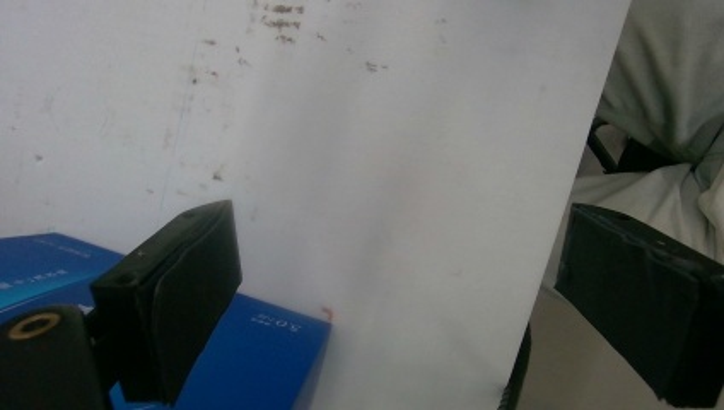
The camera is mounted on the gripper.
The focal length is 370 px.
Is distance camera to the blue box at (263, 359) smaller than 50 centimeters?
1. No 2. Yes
2
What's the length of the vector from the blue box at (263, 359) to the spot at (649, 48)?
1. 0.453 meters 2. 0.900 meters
1
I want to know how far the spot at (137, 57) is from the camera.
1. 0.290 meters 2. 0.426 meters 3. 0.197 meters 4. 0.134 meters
1
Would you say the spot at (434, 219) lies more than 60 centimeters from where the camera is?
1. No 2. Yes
1
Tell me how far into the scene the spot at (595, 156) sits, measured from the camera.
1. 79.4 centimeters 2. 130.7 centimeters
1
